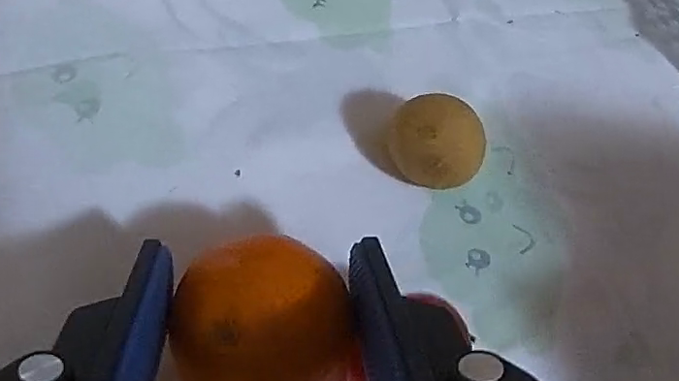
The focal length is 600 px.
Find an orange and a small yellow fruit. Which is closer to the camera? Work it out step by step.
Orange: pixel (258, 313), depth ≈ 10.4 cm
Small yellow fruit: pixel (436, 139), depth ≈ 15.4 cm
Compare the depths: 10.4 < 15.4
Closer: orange
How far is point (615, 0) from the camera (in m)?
0.25
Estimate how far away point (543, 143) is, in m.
0.18
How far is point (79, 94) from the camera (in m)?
0.16
